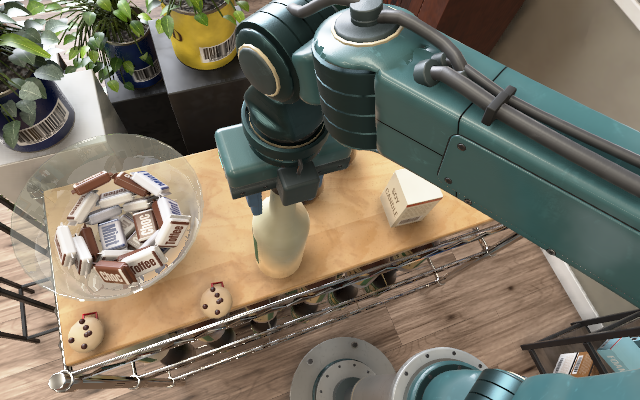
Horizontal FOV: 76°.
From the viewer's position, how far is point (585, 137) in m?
0.16

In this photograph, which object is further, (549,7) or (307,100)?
(549,7)

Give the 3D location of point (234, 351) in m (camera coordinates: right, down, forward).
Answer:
(-0.298, 0.528, 1.431)

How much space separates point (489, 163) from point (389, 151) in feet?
0.18

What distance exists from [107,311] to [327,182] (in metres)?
0.40

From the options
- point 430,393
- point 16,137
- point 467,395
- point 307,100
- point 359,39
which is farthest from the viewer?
point 16,137

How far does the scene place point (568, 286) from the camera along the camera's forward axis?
163.6cm

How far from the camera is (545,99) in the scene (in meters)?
0.17

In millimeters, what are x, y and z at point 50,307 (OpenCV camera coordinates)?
(-739, 295, 1125)

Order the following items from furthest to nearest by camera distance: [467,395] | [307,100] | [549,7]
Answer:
[549,7], [467,395], [307,100]

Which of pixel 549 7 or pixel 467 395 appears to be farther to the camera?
pixel 549 7

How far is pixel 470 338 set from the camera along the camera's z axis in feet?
5.05

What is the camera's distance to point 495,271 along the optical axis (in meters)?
1.66

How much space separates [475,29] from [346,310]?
1128 millimetres

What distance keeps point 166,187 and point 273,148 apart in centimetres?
36.7

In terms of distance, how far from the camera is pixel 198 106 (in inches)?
28.46

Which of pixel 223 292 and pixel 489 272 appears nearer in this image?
pixel 223 292

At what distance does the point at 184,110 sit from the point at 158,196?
19.5cm

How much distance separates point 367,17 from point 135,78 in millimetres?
769

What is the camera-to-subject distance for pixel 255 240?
52.8 cm

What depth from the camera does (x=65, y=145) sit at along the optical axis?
668 millimetres

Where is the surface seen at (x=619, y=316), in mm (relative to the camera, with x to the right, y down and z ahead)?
(1008, 392, 1381)

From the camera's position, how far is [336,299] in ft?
3.94
